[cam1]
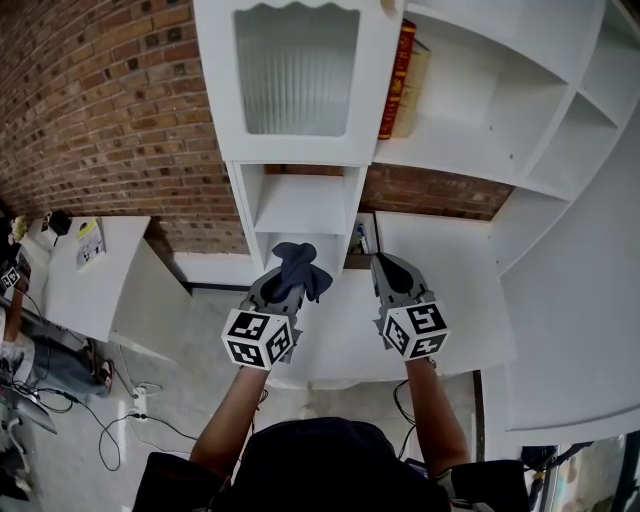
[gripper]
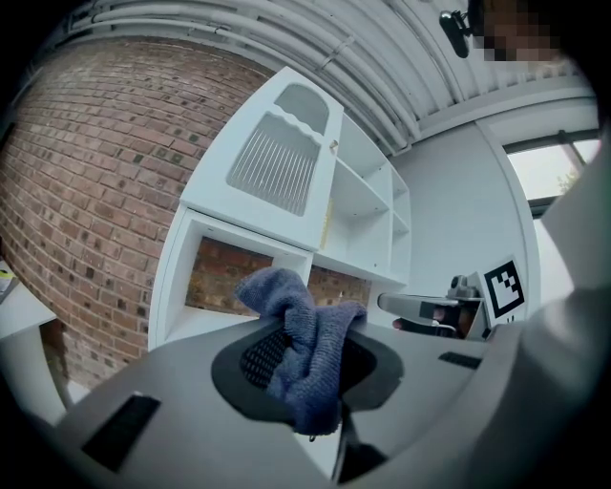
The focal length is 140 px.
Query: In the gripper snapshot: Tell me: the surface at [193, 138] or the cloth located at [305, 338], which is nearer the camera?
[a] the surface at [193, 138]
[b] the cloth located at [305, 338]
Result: [b]
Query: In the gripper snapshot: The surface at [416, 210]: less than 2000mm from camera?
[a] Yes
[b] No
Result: [a]
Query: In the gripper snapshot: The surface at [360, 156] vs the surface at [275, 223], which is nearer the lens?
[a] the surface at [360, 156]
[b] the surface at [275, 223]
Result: [b]
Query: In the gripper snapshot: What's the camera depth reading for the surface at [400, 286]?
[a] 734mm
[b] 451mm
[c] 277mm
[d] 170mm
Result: [a]
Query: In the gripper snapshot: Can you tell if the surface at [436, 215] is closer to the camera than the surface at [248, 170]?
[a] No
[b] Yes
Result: [a]
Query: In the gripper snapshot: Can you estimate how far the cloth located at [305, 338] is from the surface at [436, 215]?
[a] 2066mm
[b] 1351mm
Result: [b]
